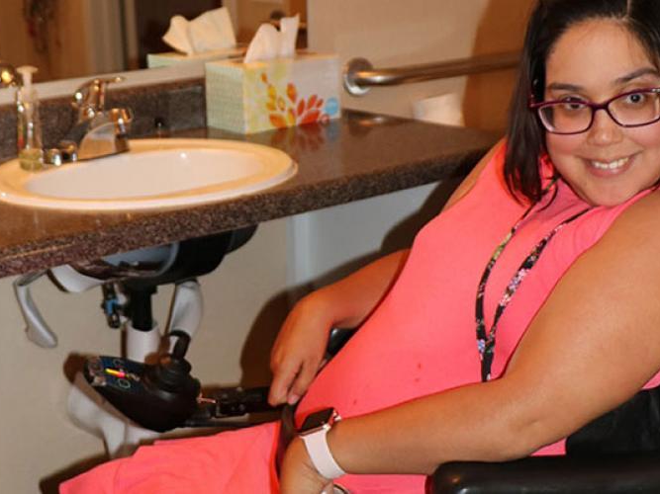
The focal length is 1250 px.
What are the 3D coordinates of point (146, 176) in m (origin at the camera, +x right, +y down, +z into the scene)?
(-0.33, -0.13, 2.27)

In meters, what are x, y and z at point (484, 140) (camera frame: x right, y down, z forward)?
(0.29, -0.20, 2.38)

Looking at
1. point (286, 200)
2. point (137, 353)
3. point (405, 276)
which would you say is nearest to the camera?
point (405, 276)

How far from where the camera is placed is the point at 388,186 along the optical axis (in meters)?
2.14

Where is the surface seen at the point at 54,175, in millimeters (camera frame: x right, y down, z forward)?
(-470, -123, 2139)

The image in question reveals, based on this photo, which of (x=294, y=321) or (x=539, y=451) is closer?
(x=539, y=451)

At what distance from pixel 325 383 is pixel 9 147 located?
0.88 meters

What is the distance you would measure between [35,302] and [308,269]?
25.9 inches

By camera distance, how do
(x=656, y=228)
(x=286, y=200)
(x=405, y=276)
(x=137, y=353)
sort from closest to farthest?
(x=656, y=228), (x=405, y=276), (x=286, y=200), (x=137, y=353)

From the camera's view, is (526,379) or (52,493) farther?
(52,493)

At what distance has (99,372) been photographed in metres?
1.99

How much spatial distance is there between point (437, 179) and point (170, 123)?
1.87 feet

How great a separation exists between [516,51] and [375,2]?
1.57ft

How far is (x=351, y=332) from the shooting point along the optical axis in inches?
73.9

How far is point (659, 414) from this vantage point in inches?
57.8

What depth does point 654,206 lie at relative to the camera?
1.39 metres

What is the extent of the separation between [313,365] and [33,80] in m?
0.85

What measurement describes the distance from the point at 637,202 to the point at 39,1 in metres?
1.28

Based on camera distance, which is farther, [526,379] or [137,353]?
[137,353]

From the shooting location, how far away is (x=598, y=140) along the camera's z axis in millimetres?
1447

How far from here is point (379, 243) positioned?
2.64m

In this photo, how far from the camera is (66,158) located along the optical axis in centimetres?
219

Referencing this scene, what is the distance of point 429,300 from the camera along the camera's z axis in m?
1.60
